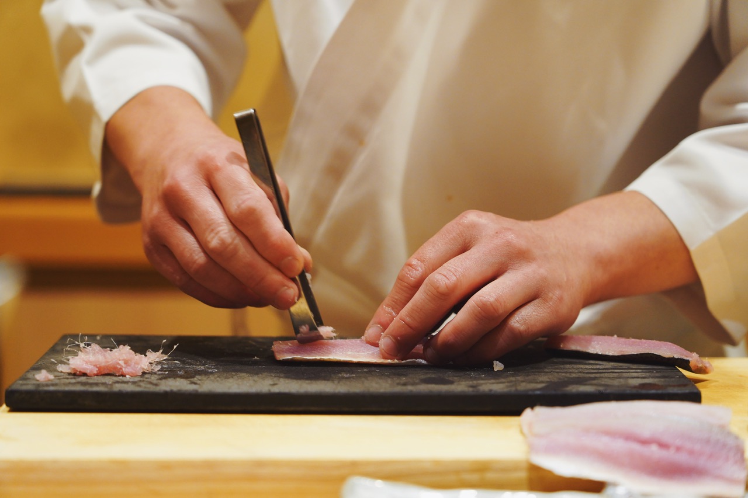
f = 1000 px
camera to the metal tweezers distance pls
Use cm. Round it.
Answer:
58
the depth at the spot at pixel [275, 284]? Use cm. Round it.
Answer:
58
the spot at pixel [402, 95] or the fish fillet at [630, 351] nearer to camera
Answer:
fish fillet at [630, 351]
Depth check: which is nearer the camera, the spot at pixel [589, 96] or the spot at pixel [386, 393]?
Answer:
spot at pixel [386, 393]
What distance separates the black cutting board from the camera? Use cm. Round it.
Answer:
53
